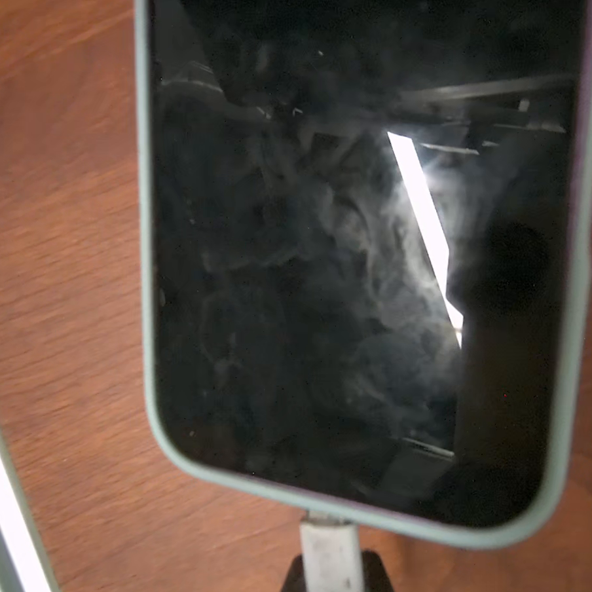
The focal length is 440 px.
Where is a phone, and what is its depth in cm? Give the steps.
Pixel: (370, 93)
Endpoints: (143, 245), (589, 245)
Size in the image = 589 - 143 = 446 px
Actual size ≈ 7.4 cm
Depth = focal length * actual size / size in the image = 440 * 7.4 / 446 = 7.3 cm
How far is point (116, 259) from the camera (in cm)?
14.1
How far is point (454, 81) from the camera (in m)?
0.064
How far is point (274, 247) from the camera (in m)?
0.075
